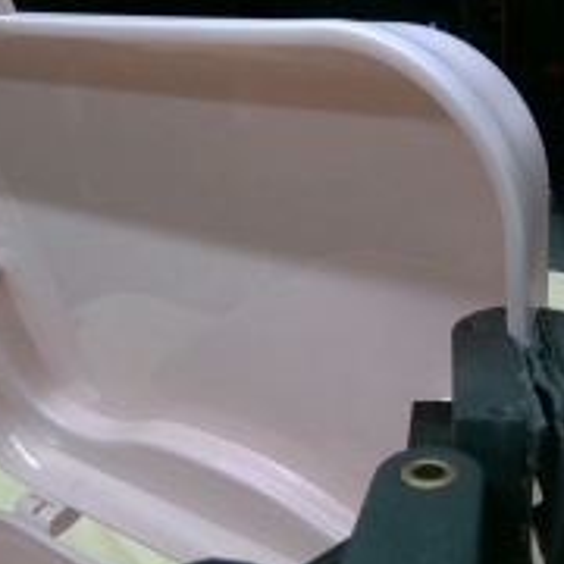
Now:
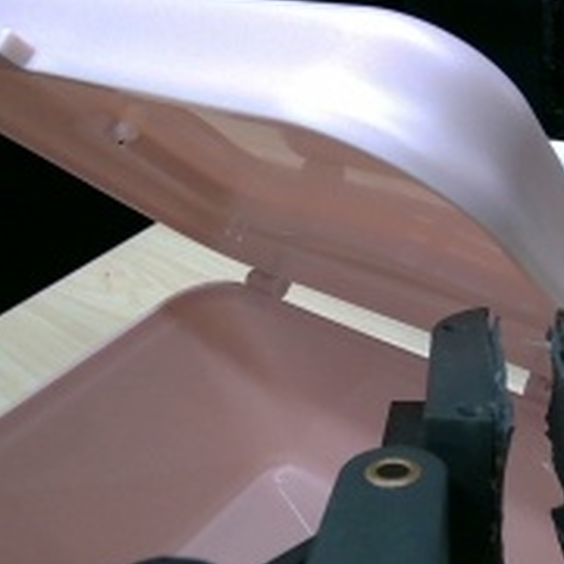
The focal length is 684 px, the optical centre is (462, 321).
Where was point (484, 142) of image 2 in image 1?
moved
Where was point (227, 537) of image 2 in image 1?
out of view
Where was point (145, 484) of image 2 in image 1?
out of view
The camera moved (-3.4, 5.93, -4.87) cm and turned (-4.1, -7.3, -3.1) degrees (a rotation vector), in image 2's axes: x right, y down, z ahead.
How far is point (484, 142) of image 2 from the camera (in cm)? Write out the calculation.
Match in image 1: it moved, so can't triangulate
Depth by eye ≈ 9.1 cm
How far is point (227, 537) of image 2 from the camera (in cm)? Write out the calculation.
Match in image 1: out of view, so can't triangulate
Depth by eye ≈ 35.3 cm
